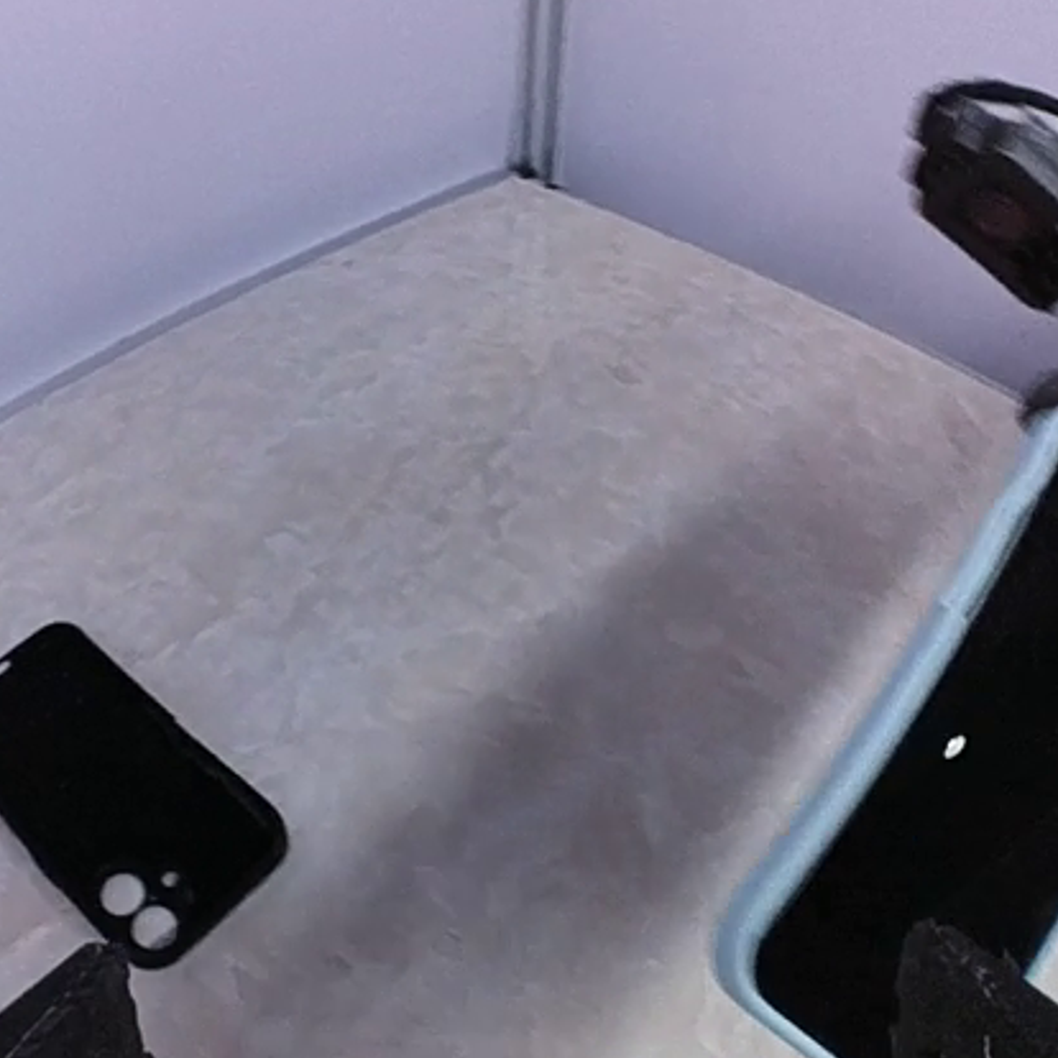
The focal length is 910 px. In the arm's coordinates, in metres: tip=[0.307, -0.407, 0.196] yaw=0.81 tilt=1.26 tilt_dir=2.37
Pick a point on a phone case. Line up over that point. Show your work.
Phone case: pixel (773, 882)
Spot straight below the gripper: below the image
Gap right in the image: about 0.046 m
Gap up in the image: about 0.030 m
Image right, in the arm's axes = (cos(yaw), sin(yaw)) = (cos(0.81), sin(0.81)) = (0.689, 0.724)
Image up, in the arm's axes = (-sin(yaw), cos(yaw)) = (-0.724, 0.689)
Move = gap right * image right + gap up * image up = 0.046 * (0.689, 0.724) + 0.030 * (-0.724, 0.689) = (0.010, 0.054) m
New position = tip + move = (0.307, -0.407) + (0.010, 0.054) = (0.317, -0.353) m
Length of the move = sqrt(0.010^2 + 0.054^2) = 0.055 m
Lined up already (within 0.02 m)? 0.055 >= 0.02, so no
